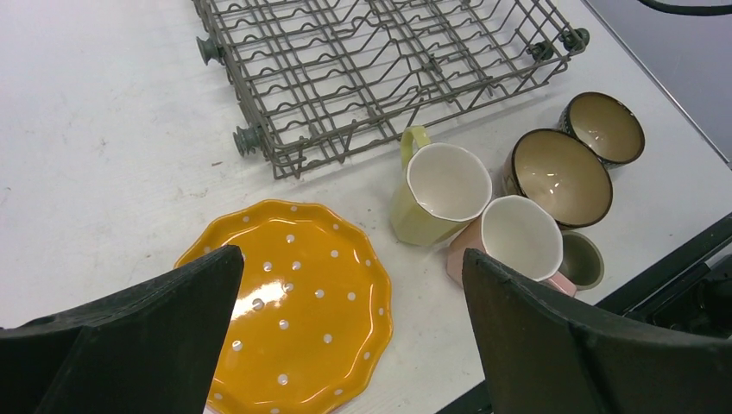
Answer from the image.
1. To reach the small grey-olive cup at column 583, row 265, what x, y, z offset in mm should be added to the fingertip position? Axes are the camera's: x right, y down, z forward.
(260, 45, 281)
